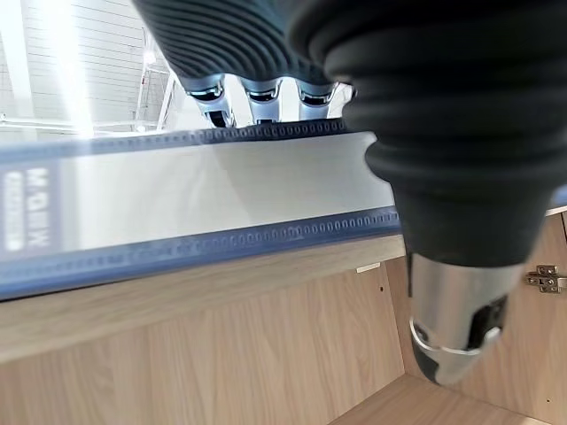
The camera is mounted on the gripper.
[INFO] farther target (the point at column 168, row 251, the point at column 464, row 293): the point at column 168, row 251
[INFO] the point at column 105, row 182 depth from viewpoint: 4 inches
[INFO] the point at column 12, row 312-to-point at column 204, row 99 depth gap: 1 inch
